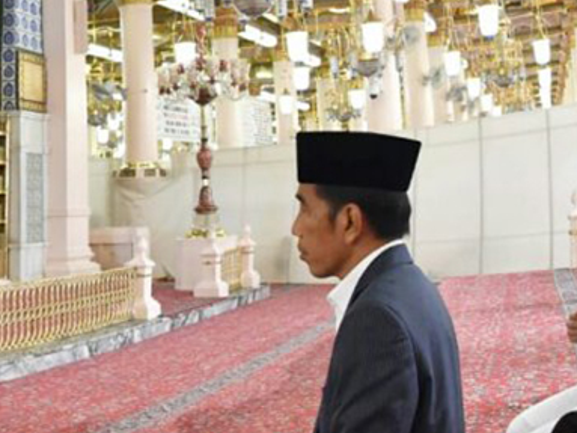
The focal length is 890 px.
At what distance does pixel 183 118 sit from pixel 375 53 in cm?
405

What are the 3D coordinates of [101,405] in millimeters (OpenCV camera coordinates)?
(-1006, 1017, 4664)

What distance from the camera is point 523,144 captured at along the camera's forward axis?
37.0 feet

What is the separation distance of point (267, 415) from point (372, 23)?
656cm

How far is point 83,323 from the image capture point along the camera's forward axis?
22.6ft

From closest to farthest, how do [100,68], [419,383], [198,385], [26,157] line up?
[419,383] < [198,385] < [26,157] < [100,68]

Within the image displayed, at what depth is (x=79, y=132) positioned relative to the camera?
36.2 feet

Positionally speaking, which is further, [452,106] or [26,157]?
[452,106]

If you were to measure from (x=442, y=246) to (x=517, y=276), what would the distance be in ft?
5.98

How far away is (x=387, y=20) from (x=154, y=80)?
340 cm

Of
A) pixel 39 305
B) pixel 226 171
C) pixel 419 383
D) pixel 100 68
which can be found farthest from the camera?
pixel 100 68

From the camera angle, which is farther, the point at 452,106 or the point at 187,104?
the point at 452,106

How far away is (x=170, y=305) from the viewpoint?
29.6ft

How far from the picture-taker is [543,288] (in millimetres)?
8617

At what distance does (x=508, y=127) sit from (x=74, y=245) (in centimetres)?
553

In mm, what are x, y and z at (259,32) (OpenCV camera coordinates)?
(-569, -3475, 17159)

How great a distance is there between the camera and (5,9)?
10.5 metres

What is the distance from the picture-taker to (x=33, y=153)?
10586 mm

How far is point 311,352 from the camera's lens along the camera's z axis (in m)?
6.41

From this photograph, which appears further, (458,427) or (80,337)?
(80,337)

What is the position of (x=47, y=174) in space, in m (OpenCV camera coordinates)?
(-2.98, -0.53, 10.79)

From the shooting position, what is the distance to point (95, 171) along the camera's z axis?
13469 mm

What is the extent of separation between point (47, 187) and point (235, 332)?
426 cm
